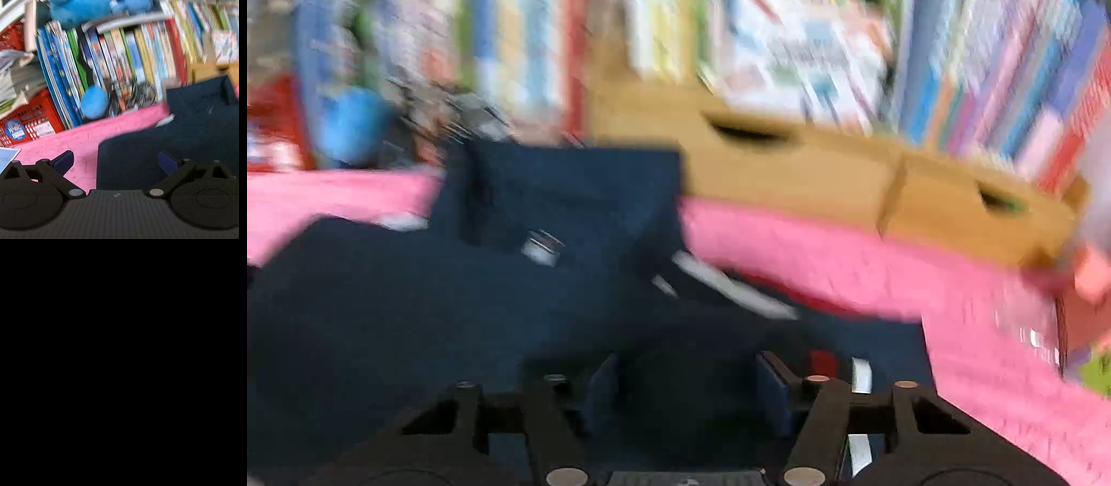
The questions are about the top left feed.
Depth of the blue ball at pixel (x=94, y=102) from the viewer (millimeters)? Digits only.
304
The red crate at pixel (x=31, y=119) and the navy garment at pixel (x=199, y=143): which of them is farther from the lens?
red crate
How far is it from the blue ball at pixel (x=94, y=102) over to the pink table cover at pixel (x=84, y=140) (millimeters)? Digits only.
85
